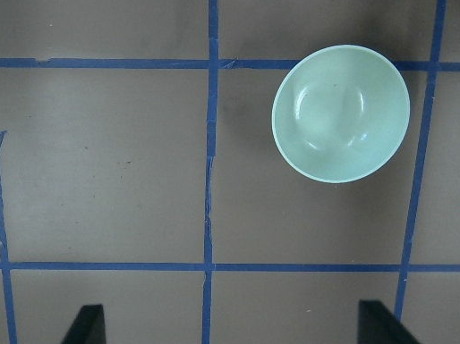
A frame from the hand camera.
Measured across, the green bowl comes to 0.134 meters.
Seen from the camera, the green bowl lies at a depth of 0.459 meters.
